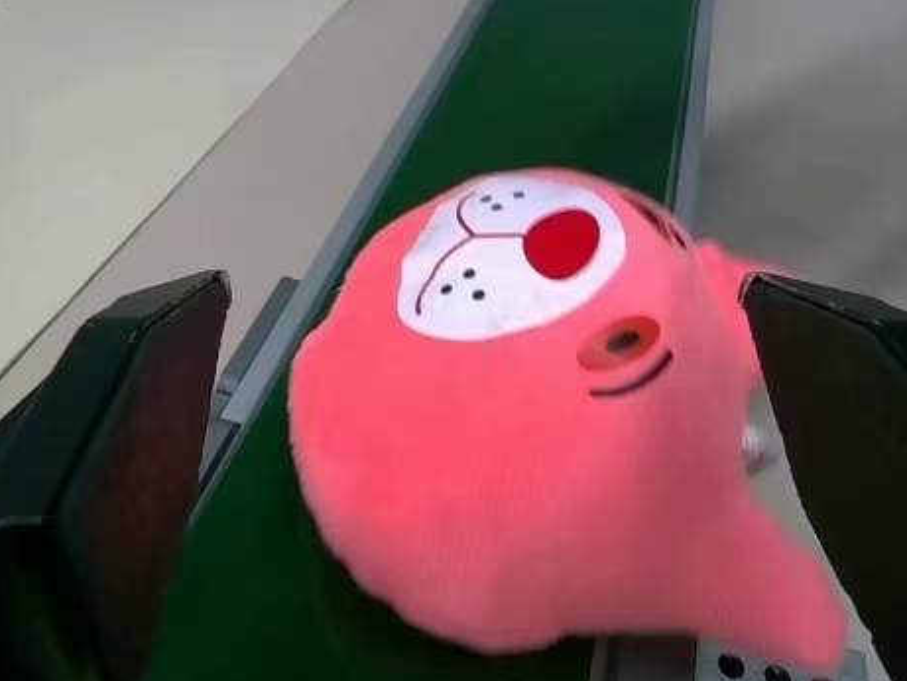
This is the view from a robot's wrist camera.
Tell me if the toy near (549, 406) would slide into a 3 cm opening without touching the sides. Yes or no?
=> No.
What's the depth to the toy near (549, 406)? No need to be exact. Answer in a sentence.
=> Along the camera's viewing axis, the toy near (549, 406) is 13 cm out.
